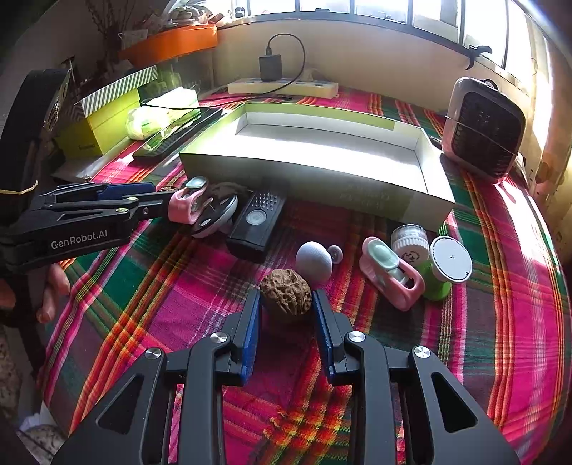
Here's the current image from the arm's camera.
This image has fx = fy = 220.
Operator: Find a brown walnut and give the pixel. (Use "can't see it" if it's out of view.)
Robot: 285,296
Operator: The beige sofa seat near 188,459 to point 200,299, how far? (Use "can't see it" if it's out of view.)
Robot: can't see it
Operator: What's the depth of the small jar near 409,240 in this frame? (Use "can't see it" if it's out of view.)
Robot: 12.3 cm
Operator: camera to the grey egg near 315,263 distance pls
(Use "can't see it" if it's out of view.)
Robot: 12.2 cm
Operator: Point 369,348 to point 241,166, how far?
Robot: 15.6 cm
